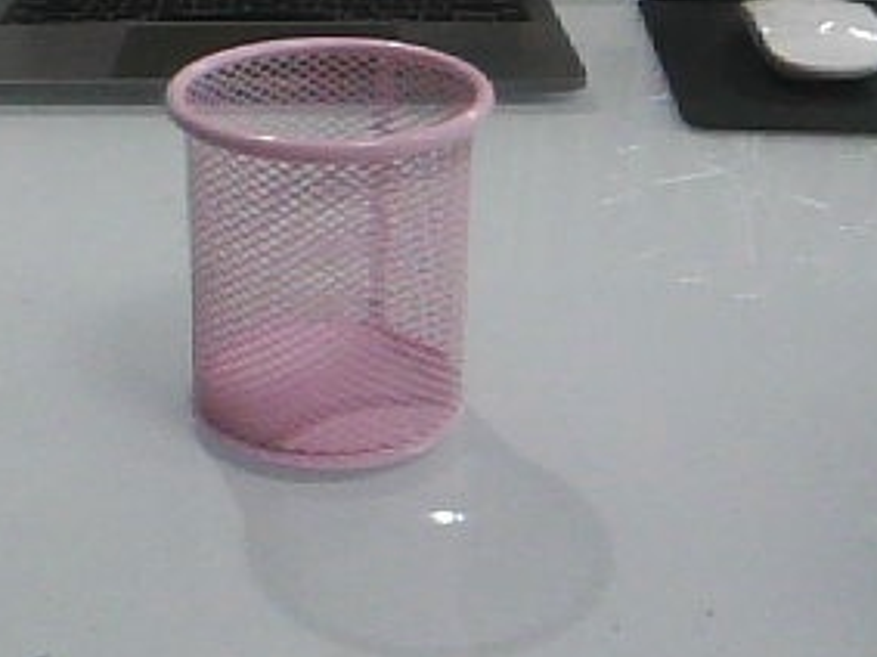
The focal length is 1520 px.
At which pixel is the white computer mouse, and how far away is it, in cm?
(816, 35), 70.7 cm
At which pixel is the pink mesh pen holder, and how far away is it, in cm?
(333, 181), 38.5 cm
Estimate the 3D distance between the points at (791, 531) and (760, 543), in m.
0.010
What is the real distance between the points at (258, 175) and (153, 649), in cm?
11.9
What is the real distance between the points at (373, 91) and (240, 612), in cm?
16.4
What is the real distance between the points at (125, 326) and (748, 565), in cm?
21.9
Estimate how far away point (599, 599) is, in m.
0.377
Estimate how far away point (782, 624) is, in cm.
36.5
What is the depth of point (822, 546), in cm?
39.5
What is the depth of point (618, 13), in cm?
83.1
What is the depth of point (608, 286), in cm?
53.1
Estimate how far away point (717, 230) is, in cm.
57.4
